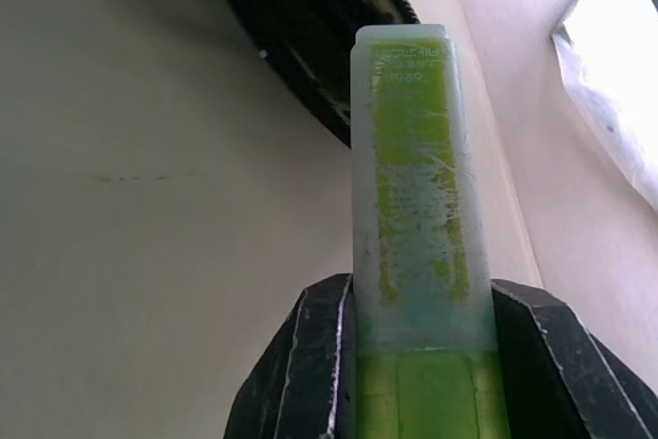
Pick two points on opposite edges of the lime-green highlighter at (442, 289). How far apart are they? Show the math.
Real size ≈ 2.3 cm
Edge pixels: (355, 291), (490, 289)
Size in pixels = √((490 - 355)² + (291 - 289)²) = 135 px
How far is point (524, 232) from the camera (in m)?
0.306
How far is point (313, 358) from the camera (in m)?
0.066
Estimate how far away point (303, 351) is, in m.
0.068
